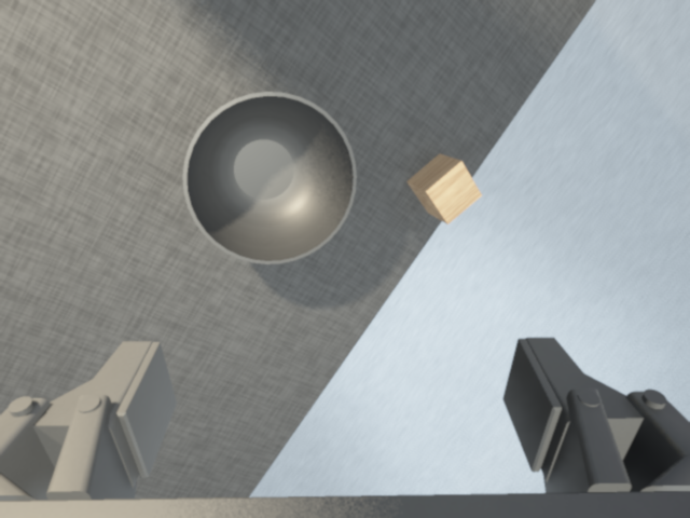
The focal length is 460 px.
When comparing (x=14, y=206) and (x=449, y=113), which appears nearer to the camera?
(x=14, y=206)

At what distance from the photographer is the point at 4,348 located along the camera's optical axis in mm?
429

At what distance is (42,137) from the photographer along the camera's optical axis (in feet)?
1.24

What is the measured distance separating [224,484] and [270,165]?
0.40 meters

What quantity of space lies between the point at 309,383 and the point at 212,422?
11.9 centimetres

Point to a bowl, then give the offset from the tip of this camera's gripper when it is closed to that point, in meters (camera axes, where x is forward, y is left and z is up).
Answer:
[270,177], offset (0.310, 0.071, 0.110)

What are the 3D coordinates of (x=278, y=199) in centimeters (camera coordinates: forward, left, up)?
(45.1, 6.5, 5.9)

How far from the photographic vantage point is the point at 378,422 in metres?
1.44

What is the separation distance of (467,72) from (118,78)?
327mm

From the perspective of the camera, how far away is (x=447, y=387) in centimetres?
147.1

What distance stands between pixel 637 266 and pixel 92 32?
1.67 meters

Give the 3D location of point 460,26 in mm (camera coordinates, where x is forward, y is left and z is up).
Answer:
(447, -113, 227)

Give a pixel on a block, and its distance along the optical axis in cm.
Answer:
(444, 188), 45.4 cm

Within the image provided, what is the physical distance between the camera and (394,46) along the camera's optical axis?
435 millimetres

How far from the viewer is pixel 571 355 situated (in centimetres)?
159.3

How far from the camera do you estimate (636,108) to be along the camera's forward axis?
4.244 ft

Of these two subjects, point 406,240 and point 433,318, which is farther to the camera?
point 433,318

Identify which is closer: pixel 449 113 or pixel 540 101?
pixel 449 113

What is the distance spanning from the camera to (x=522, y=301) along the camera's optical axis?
4.696ft
